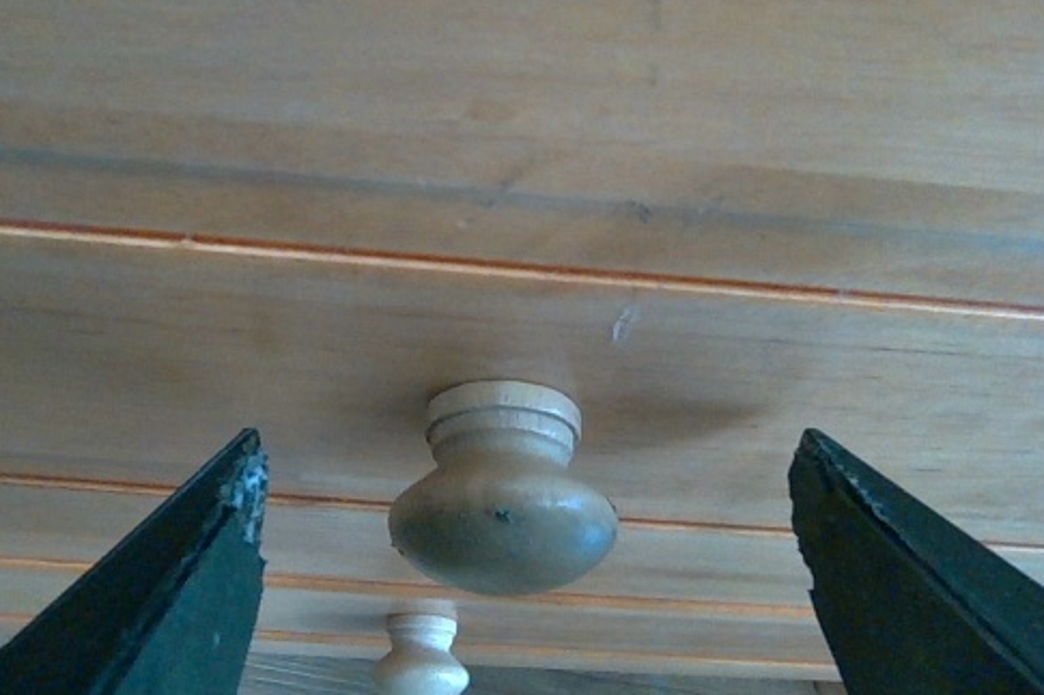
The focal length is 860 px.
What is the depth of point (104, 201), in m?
0.074
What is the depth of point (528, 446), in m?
0.096
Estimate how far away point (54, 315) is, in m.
0.088
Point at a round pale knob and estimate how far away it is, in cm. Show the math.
Pixel: (416, 676)
Edges: (379, 660), (457, 660)
Size in pixels = 457 - 379 = 78 px
Physical size ≈ 2.0 cm
Distance from the camera = focal length * physical size / size in pixels = 860 * 2.0 / 78 = 22.1 cm
